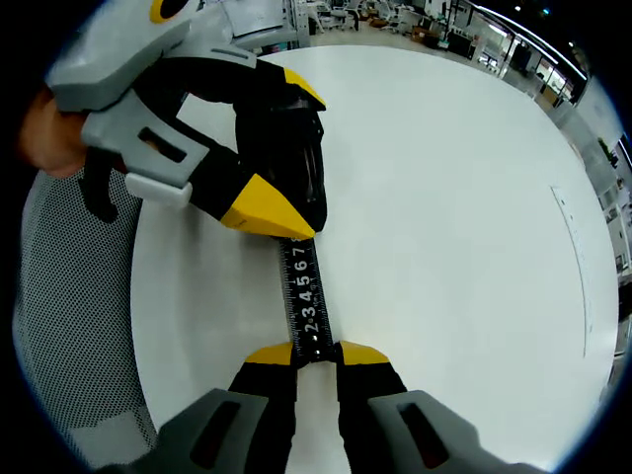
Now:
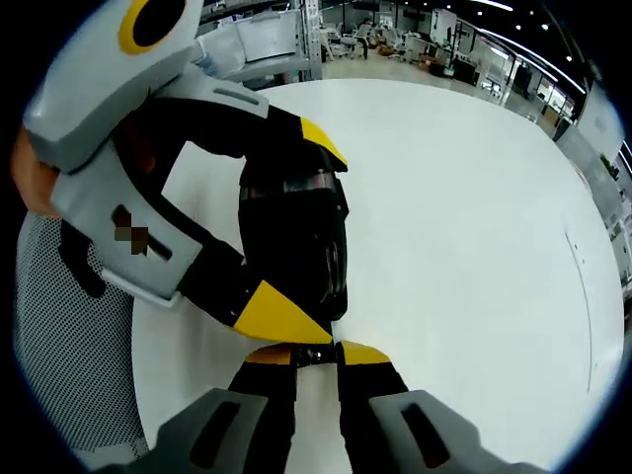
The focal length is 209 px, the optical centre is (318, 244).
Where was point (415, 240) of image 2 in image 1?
[395, 171]
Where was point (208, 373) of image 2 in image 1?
[205, 300]
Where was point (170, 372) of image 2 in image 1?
[168, 308]
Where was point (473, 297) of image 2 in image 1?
[455, 224]
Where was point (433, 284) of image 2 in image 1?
[414, 208]
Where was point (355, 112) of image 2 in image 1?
[341, 72]
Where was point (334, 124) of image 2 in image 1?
[321, 82]
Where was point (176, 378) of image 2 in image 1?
[174, 313]
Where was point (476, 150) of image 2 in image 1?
[459, 107]
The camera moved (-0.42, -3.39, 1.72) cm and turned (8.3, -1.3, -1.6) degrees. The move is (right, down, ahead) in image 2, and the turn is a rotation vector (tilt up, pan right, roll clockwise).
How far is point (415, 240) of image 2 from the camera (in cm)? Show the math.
Same point in image 1: (395, 171)
Lens distortion: too large to triangulate
Depth by eye ≈ 15.4 cm
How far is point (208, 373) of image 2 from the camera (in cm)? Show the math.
Same point in image 1: (205, 300)
Lens distortion: too large to triangulate
Depth by eye ≈ 11.3 cm
